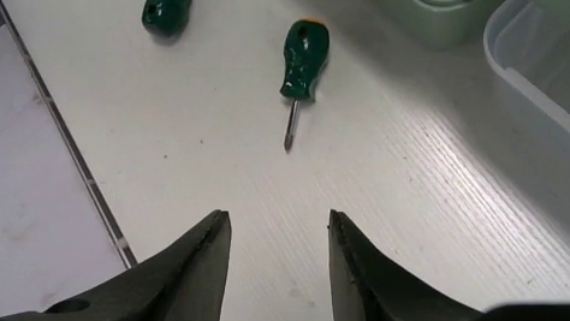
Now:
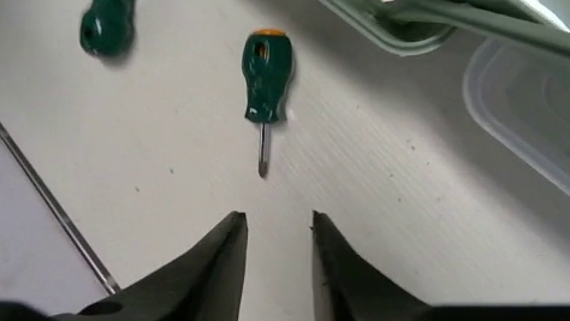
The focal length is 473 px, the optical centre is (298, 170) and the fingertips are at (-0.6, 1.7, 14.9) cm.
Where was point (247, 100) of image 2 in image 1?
[284, 76]
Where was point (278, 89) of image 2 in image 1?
[313, 69]
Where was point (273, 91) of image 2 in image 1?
[309, 70]
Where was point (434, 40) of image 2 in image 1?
out of view
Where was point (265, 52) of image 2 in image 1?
[306, 35]
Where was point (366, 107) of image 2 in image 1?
[387, 95]
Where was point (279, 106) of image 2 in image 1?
[312, 85]
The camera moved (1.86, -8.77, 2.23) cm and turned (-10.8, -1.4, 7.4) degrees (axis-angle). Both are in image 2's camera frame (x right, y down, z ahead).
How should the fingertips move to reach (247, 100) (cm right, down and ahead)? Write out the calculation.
Match in image 1: (284, 76)
Lens distortion: small
Corrected for the turn = (284, 76) rotated by (10.8, 1.4, -7.4) degrees = (276, -19)
Disparity in y = -19 - 100 = -119 px
Pixels from centre = -19 - 170 = -189 px
Depth = (focal length · move down - pixels from centre · move ahead) / disparity = (473 · (-8.77) - (-189) · 2.23) / (-119) = (-4148.21 - (-421.47)) / (-119) = -3726.74 / (-119) = 31.3 cm
Right of the camera = (x - centre x) · depth / focal length = (247 - 298) · 31.3 / 473 = -3.4 cm
Down from the camera = (y - centre y) · depth / focal length = (100 - 170) · 31.3 / 473 = -4.6 cm
From the fingertips = (right, down, depth) - fingertips = (-3.4, -4.6, 31.3) - (-0.6, 1.7, 14.9) = (-2.8, -6.3, 16.4) cm
Between the fingers? no
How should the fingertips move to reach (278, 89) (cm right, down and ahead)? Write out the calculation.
Match in image 1: (313, 69)
Lens distortion: small
Corrected for the turn = (313, 69) rotated by (10.8, 1.4, -7.4) degrees = (306, -31)
Disparity in y = -31 - 89 = -120 px
Pixels from centre = -31 - 170 = -201 px
Depth = (focal length · move down - pixels from centre · move ahead) / disparity = (473 · (-8.77) - (-201) · 2.23) / (-120) = (-4148.21 - (-448.23)) / (-120) = -3699.98 / (-120) = 30.8 cm
Right of the camera = (x - centre x) · depth / focal length = (278 - 298) · 30.8 / 473 = -1.3 cm
Down from the camera = (y - centre y) · depth / focal length = (89 - 170) · 30.8 / 473 = -5.3 cm
From the fingertips = (right, down, depth) - fingertips = (-1.3, -5.3, 30.8) - (-0.6, 1.7, 14.9) = (-0.7, -7.0, 15.9) cm
Between the fingers? no
